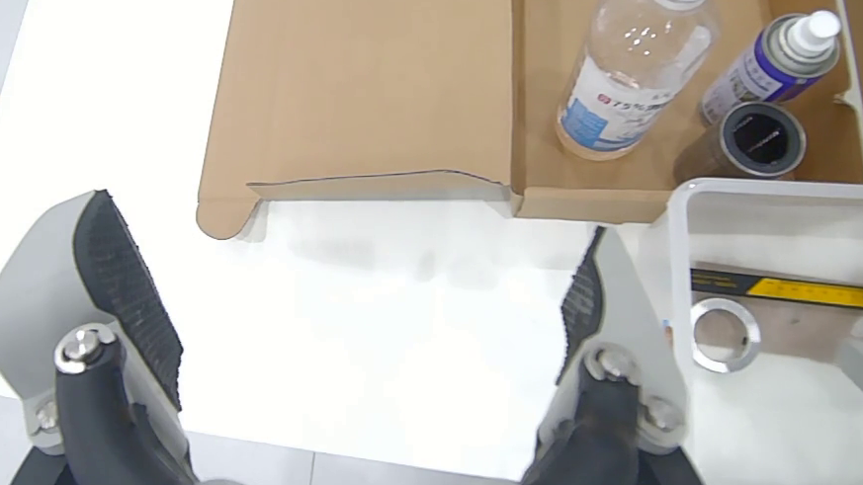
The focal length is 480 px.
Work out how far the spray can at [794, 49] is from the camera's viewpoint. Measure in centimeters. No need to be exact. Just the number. 26
